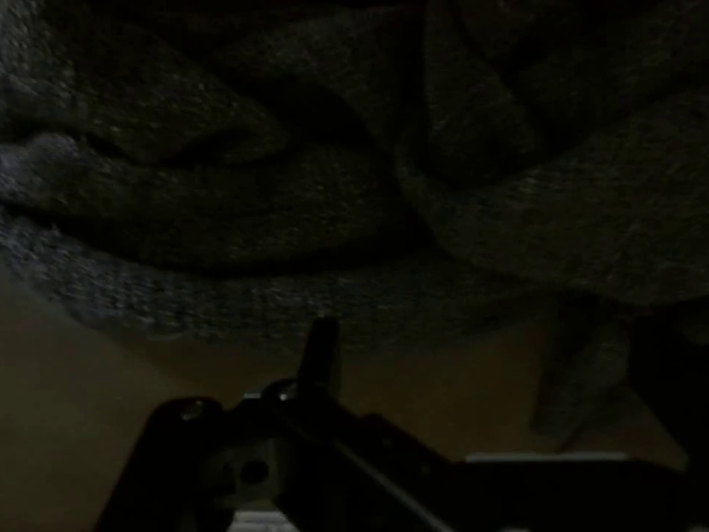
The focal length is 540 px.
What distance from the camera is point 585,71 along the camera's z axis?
0.26m

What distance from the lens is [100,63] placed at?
226 millimetres

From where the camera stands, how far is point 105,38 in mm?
228

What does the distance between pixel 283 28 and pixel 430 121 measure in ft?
0.29

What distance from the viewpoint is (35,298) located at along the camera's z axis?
275 mm

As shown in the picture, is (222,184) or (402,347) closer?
(222,184)

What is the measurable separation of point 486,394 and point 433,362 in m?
0.05

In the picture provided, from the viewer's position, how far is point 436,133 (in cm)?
29.4

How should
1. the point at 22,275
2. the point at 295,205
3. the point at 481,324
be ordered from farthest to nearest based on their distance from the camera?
the point at 481,324, the point at 295,205, the point at 22,275

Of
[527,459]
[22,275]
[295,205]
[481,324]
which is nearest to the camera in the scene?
[527,459]

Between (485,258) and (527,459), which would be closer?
(527,459)

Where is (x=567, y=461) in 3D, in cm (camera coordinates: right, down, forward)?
(3.7, 3.4, 9.2)

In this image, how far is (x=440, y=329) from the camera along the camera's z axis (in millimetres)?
331

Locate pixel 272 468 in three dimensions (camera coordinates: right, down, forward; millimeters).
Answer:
(-17, 43, 116)

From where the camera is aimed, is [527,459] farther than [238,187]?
No

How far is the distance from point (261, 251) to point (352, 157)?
71mm

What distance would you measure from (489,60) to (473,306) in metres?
0.14

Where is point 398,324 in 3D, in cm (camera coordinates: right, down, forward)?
(2.6, 3.4, 31.4)

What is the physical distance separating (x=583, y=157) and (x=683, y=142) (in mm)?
46

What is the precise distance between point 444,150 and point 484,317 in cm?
11.3

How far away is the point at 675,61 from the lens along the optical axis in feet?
0.78

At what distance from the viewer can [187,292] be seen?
0.27 meters

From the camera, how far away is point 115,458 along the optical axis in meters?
0.30
